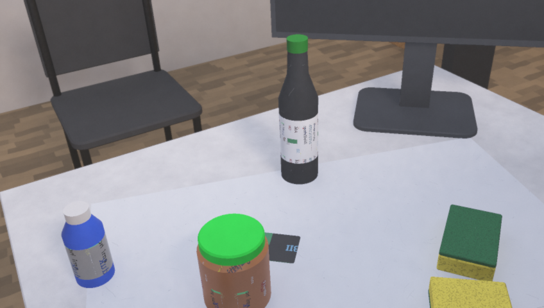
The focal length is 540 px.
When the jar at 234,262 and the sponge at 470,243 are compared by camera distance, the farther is the sponge.
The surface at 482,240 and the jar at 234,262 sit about 32.4cm from each other.
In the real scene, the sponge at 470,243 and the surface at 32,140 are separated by 239.3cm, point to point.
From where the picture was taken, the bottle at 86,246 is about 65.4cm away.
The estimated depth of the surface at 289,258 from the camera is 71.7cm.
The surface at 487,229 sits 70.4cm from the camera.
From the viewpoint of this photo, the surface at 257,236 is 60.6cm away.
